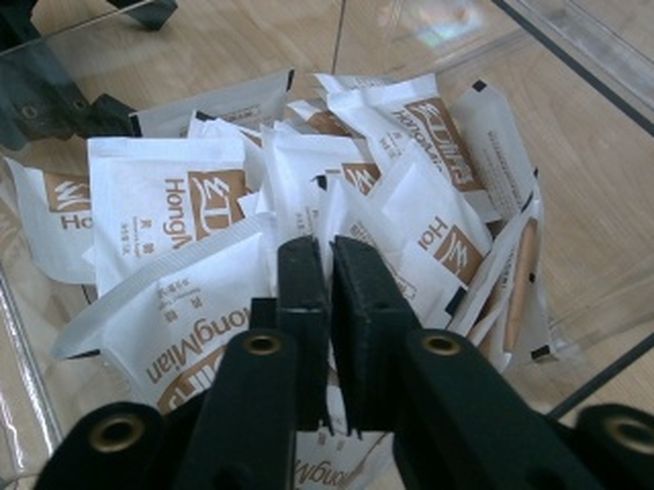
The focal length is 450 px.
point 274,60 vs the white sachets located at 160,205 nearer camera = white sachets located at 160,205
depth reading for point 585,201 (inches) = 9.2
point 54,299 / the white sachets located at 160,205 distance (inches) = 1.6
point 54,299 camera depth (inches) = 4.3
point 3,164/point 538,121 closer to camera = point 3,164
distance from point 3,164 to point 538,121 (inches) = 10.0
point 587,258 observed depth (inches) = 8.6
